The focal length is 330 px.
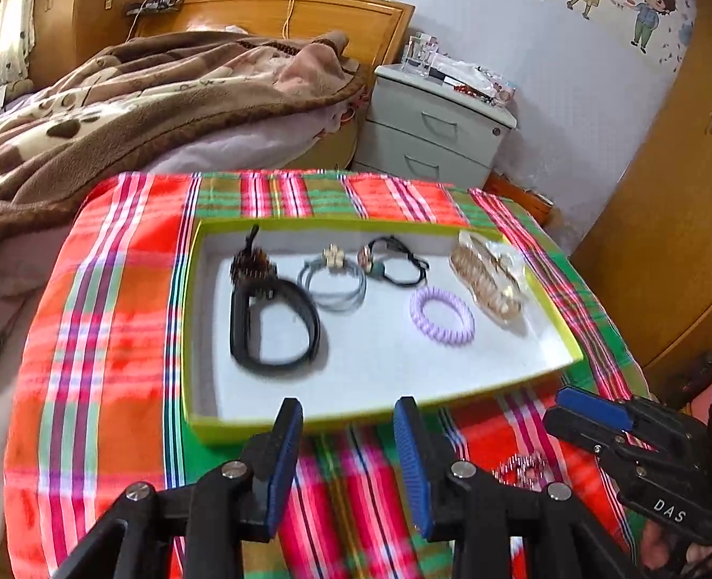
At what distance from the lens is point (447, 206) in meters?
0.369

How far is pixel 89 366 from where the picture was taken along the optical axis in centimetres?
14.6

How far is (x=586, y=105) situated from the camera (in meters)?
0.909

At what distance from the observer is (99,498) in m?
0.100

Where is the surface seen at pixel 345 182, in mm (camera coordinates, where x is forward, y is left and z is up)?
(349, 11, 119)

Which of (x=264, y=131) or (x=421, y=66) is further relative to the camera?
(x=421, y=66)

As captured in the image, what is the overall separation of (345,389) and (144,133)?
449 millimetres

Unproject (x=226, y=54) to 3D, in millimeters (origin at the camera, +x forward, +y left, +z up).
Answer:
(772, 390, 748)

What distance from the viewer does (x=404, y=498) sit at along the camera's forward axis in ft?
0.483

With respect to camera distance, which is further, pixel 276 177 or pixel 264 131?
pixel 264 131

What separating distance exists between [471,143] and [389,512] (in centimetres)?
88.7

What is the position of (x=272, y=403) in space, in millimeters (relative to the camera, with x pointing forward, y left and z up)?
(167, 46, -61)

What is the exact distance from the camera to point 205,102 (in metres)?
0.446

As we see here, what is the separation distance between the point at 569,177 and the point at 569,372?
123.4cm

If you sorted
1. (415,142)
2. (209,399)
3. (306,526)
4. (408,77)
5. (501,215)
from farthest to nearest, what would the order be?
(415,142)
(408,77)
(501,215)
(209,399)
(306,526)

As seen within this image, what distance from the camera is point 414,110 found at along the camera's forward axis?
0.784m

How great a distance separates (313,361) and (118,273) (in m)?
0.159

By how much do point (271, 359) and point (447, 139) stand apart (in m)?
0.829

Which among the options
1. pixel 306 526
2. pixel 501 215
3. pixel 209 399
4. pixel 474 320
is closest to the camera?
pixel 306 526

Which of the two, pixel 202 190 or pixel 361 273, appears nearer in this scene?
pixel 361 273

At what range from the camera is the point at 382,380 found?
0.194 m

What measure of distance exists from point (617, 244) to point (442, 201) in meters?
1.072

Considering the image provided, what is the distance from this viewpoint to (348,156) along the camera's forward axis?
35.50 inches
